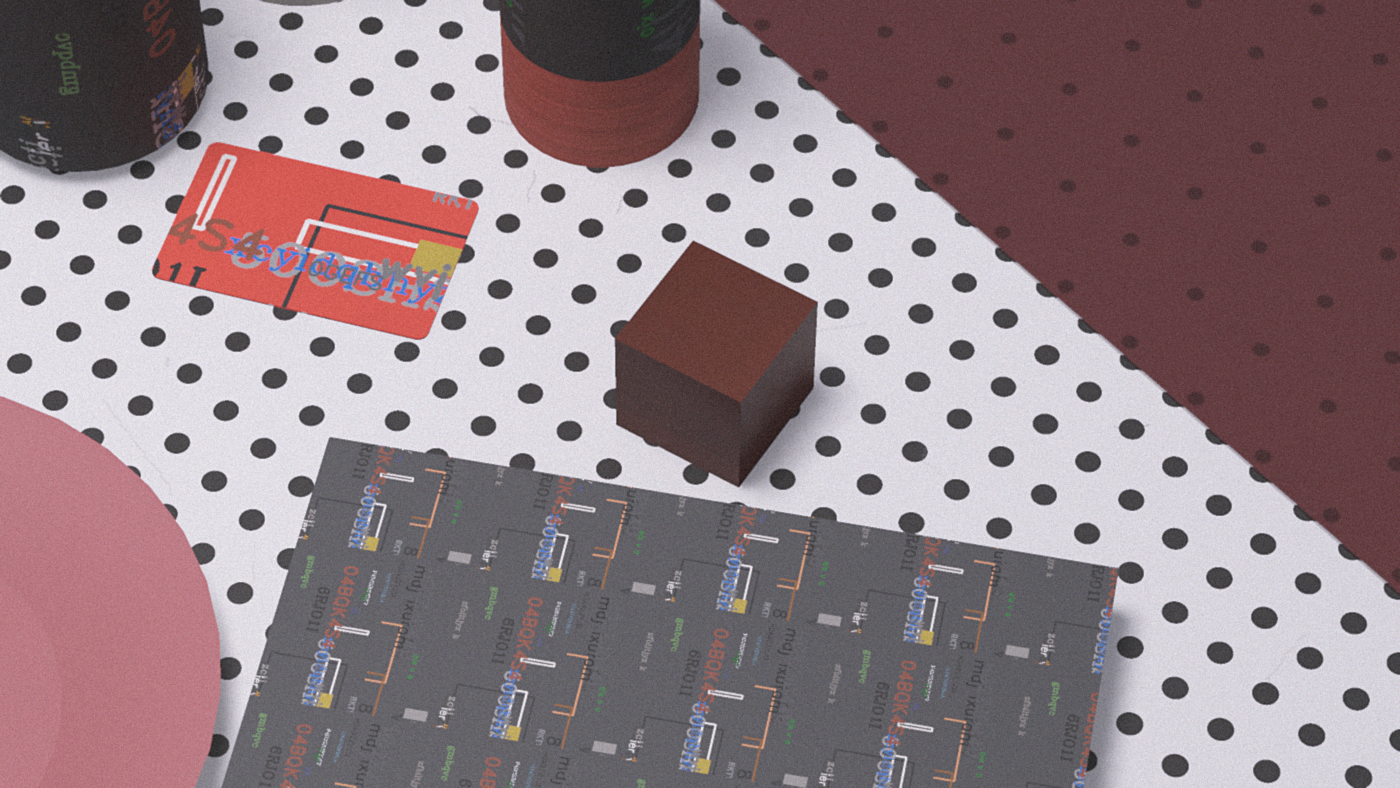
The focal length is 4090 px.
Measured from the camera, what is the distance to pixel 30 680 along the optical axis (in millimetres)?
1120

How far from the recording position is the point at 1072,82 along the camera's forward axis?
8.032ft

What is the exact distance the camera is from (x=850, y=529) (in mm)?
1130

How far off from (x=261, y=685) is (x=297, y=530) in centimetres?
6.9

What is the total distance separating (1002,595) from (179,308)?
0.26 metres

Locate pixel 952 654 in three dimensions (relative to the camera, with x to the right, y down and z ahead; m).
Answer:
(0.068, 0.071, 1.106)

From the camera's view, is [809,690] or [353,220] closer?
[809,690]

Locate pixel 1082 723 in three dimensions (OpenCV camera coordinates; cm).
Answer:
(10.2, 8.8, 109.3)

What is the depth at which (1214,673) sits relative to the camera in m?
1.13

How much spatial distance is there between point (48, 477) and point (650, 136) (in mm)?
212

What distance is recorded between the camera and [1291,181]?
2.40 metres

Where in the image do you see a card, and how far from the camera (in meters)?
[316, 240], 1.215 meters

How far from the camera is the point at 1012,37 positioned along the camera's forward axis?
246.9 cm

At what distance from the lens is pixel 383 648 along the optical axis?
1106 mm

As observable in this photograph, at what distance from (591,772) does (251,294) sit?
20.5cm

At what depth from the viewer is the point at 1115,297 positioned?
2.35 metres

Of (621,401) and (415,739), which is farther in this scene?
(621,401)
